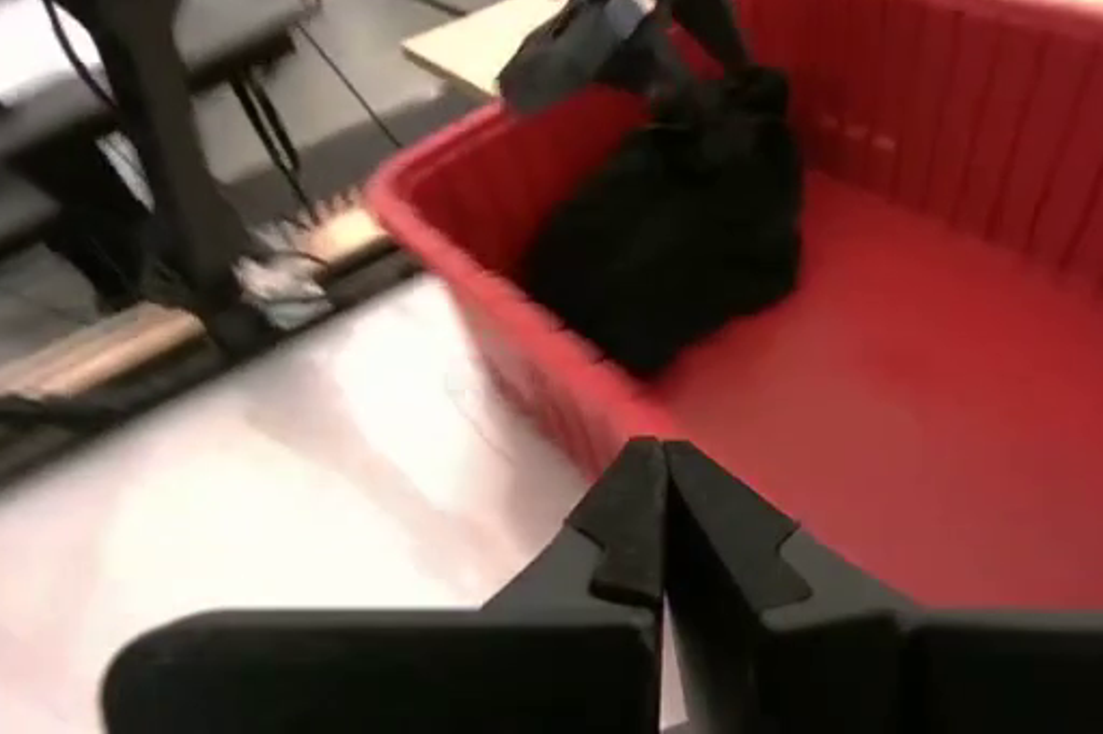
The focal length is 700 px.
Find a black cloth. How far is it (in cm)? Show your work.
Location: (664, 252)
Edges: (619, 148), (773, 302)
Size in pixels = sqrt((773 - 619)**2 + (302 - 148)**2) = 218 px
Physical size ~ 18.3 cm
Depth = focal length * physical size / size in pixels = 700 * 18.3 / 218 = 58.8 cm
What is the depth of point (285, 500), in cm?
58.6
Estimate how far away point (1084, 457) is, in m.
0.456
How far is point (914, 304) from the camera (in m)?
0.575
